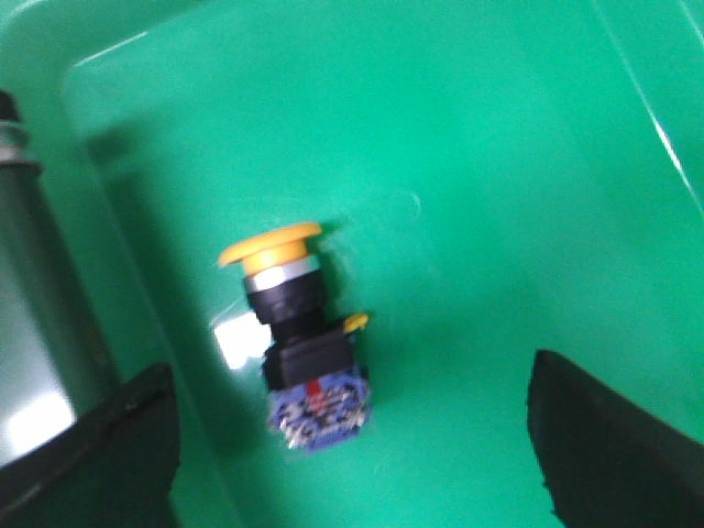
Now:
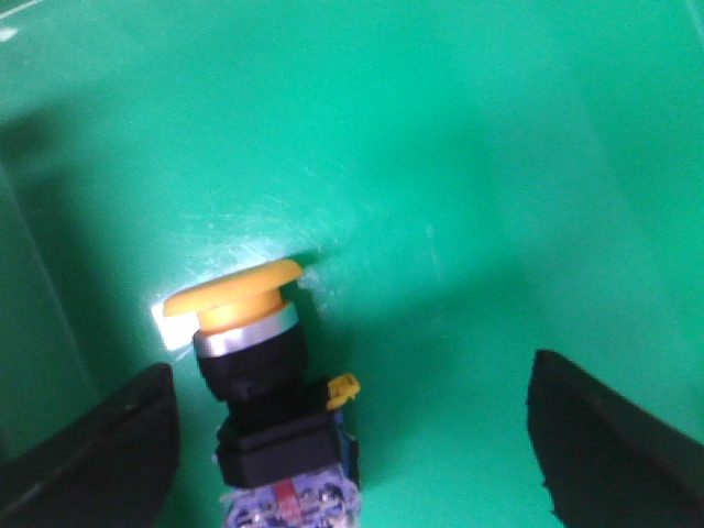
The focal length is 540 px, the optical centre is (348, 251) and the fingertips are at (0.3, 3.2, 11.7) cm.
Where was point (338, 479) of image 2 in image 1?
[353, 379]
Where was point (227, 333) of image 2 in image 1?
[266, 273]
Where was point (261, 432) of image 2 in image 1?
[294, 346]
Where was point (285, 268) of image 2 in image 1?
[309, 227]
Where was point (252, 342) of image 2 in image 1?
[284, 279]
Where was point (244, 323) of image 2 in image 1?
[279, 266]
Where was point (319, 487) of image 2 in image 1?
[339, 385]
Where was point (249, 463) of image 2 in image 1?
[286, 369]
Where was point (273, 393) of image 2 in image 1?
[302, 316]
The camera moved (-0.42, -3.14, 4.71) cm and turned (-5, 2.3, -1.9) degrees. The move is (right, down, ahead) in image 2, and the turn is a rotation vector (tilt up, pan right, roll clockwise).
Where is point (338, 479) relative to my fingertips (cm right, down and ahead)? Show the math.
Match in image 1: (353, 379)
Lens distortion: small
Without the rotation = (353, 379) rotated by (5, -2.3, 1.9) degrees = (328, 330)
Parallax in y = 330 - 479 = -149 px
Pixels from centre = 330 - 251 = 79 px
Depth = (focal length × move down - pixels from centre × move ahead) / parallax = (540 × (-3.14) - 79 × 4.71) / (-149) = (-1695.6 - 372.09) / (-149) = -2067.69 / (-149) = 13.9 cm
Right of the camera = (x - centre x) × depth / focal length = (338 - 348) × 13.9 / 540 = -0.3 cm
Down from the camera = (y - centre y) × depth / focal length = (479 - 251) × 13.9 / 540 = 5.9 cm
From the fingertips = (right, down, depth) - fingertips = (-0.3, 5.9, 13.9) - (0.3, 3.2, 11.7) = (-0.6, 2.7, 2.2) cm
Between the fingers? no
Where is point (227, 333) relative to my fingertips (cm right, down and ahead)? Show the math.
Match in image 1: (266, 273)
Lens distortion: small
Without the rotation = (266, 273) rotated by (5, -2.3, 1.9) degrees = (244, 223)
Parallax in y = 223 - 333 = -110 px
Pixels from centre = 223 - 251 = -28 px
Depth = (focal length × move down - pixels from centre × move ahead) / parallax = (540 × (-3.14) - (-28) × 4.71) / (-110) = (-1695.6 - (-131.88)) / (-110) = -1563.72 / (-110) = 14.2 cm
Right of the camera = (x - centre x) × depth / focal length = (227 - 348) × 14.2 / 540 = -3.2 cm
Down from the camera = (y - centre y) × depth / focal length = (333 - 251) × 14.2 / 540 = 2.2 cm
From the fingertips = (right, down, depth) - fingertips = (-3.2, 2.2, 14.2) - (0.3, 3.2, 11.7) = (-3.5, -1.0, 2.5) cm
Between the fingers? no
